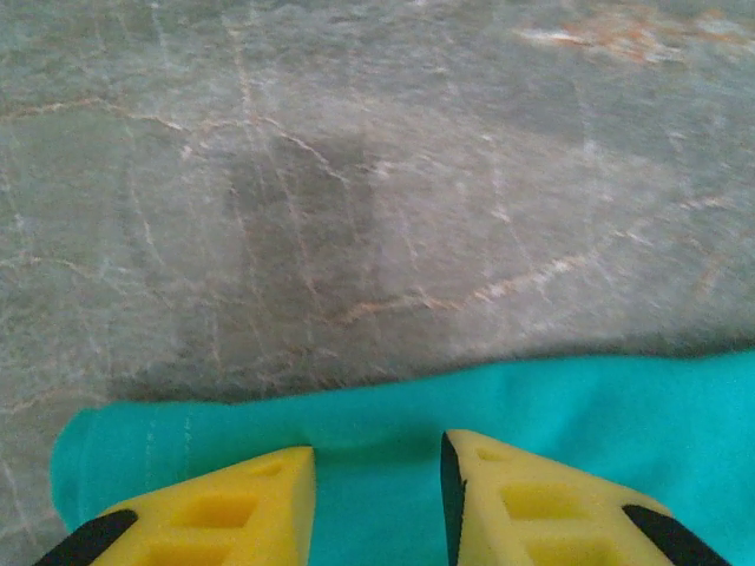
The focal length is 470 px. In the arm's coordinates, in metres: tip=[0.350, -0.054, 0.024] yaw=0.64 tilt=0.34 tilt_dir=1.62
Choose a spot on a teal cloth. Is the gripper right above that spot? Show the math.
Teal cloth: pixel (664, 427)
Going straight down, the gripper lands at: (372, 441)
Offset right in the image ≈ 0.068 m
Offset up in the image ≈ -0.002 m
Image right, in the arm's axes = (cos(yaw), sin(yaw)) = (cos(0.64), sin(0.64)) = (0.802, 0.597)
Image up, in the arm's axes = (-sin(yaw), cos(yaw)) = (-0.597, 0.802)
Move = offset right × image right + offset up × image up = 0.068 × (0.802, 0.597) + (-0.002) × (-0.597, 0.802) = (0.056, 0.039) m
New position = tip + move = (0.350, -0.054) + (0.056, 0.039) = (0.406, -0.015) m
Length of the move = √(0.056² + 0.039²) = 0.068 m
Lined up (within 0.02 m)? 0.068 ≥ 0.02, so no
